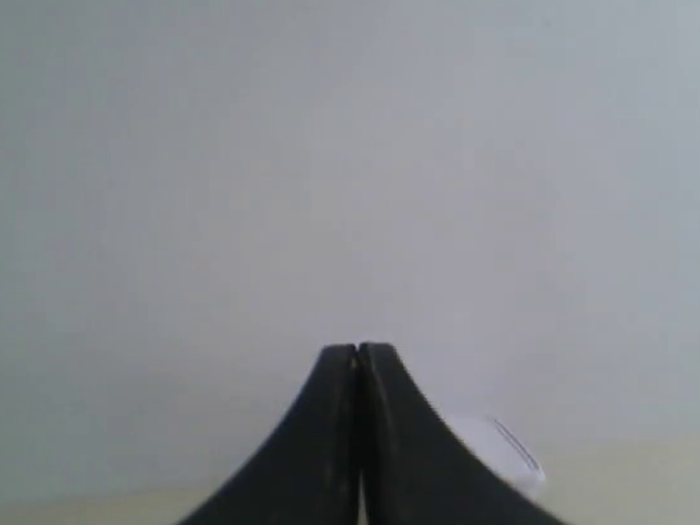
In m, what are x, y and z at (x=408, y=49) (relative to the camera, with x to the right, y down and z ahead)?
(0.059, -0.213, 0.615)

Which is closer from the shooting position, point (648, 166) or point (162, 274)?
point (162, 274)

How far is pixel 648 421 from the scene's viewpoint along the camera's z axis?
33.76 inches

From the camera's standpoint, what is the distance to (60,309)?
0.620 metres

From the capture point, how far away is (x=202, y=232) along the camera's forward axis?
628 mm

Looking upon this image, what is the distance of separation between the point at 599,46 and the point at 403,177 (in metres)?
0.254

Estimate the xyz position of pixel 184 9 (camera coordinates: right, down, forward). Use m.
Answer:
(-0.149, -0.227, 0.553)

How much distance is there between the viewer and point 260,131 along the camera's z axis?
607mm

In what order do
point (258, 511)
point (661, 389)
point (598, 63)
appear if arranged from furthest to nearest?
point (661, 389)
point (598, 63)
point (258, 511)

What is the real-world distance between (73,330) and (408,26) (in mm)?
447

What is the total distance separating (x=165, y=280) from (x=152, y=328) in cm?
5.3

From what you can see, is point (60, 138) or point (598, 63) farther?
point (598, 63)

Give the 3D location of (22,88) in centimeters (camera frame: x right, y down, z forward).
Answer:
(-28.6, -15.2, 54.5)

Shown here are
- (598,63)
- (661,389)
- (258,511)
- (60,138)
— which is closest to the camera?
(258,511)

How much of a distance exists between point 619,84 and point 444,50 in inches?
8.28

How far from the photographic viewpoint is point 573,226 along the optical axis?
731 mm

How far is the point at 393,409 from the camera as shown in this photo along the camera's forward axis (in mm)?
91

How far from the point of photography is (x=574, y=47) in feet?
2.157

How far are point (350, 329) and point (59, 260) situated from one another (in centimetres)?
30.5

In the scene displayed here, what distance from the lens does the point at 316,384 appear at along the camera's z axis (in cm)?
9.9

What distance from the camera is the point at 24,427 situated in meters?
0.651

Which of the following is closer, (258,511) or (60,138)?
(258,511)
